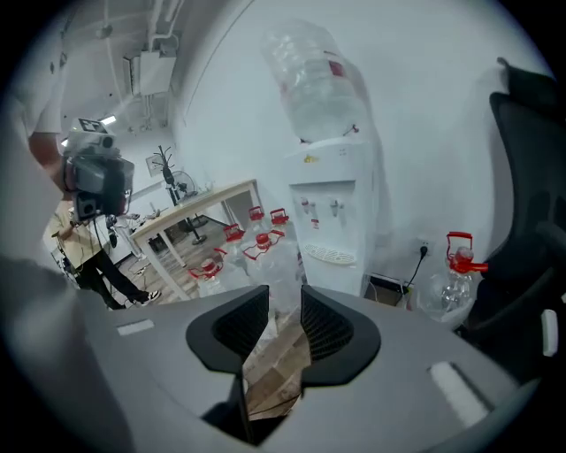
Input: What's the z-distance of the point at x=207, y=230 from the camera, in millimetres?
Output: Maybe 2544 mm.
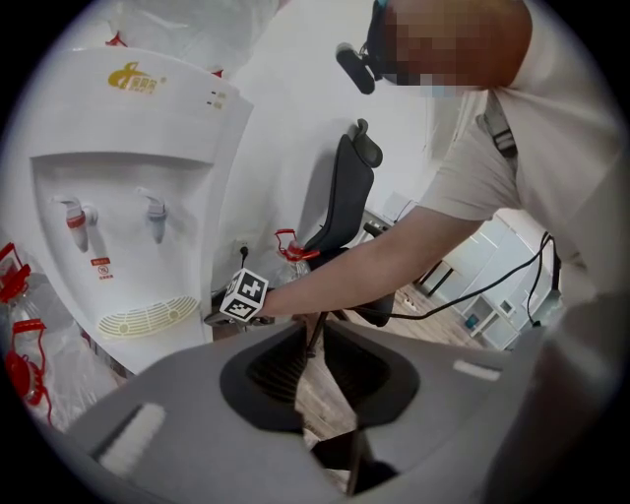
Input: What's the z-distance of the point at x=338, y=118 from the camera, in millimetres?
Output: Maybe 556 mm.
